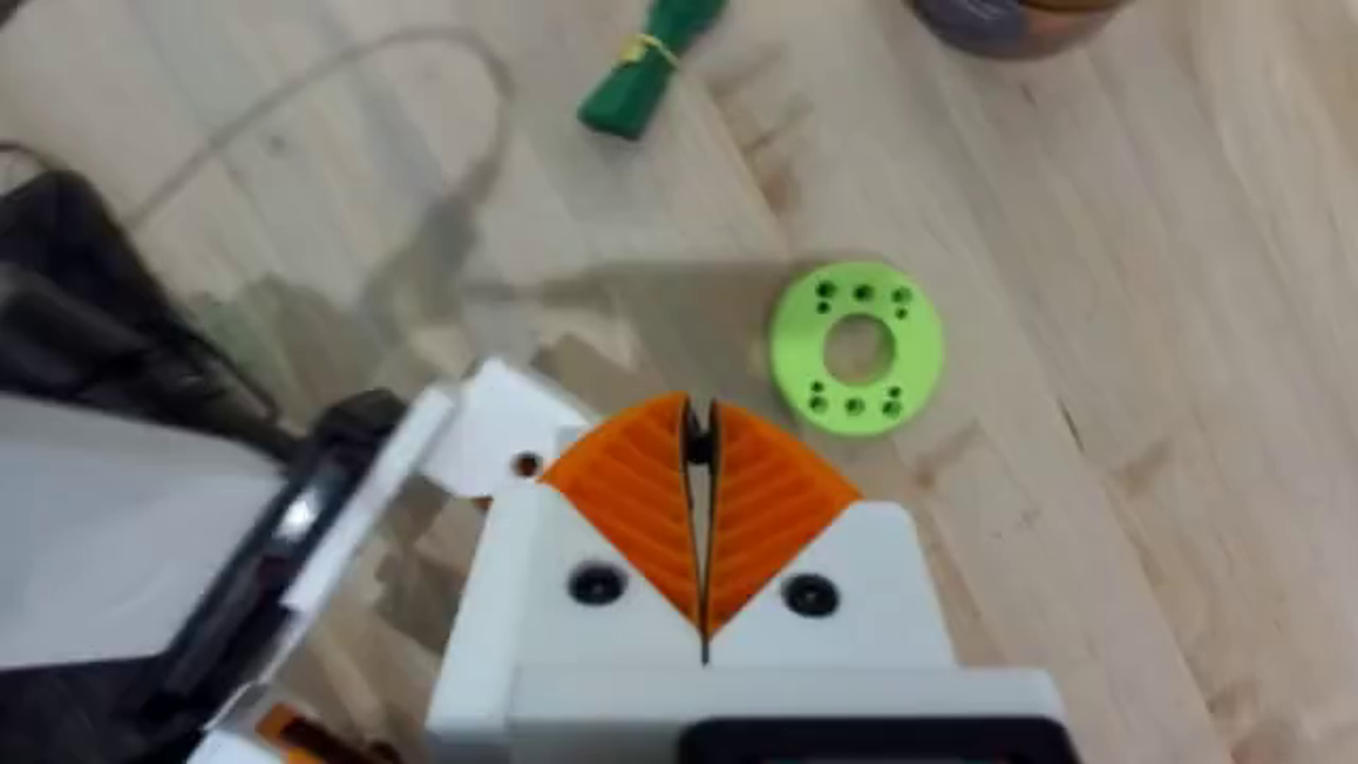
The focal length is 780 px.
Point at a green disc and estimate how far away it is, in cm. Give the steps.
Pixel: (845, 289)
Edges: (771, 349), (943, 349)
Span in pixels = 943 - 771 = 172 px
True span ≈ 8.8 cm
Depth = focal length * true span / span in pixels = 780 * 8.8 / 172 = 39.9 cm
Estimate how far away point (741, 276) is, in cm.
40.1
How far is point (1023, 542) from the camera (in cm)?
42.9
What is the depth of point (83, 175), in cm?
37.6
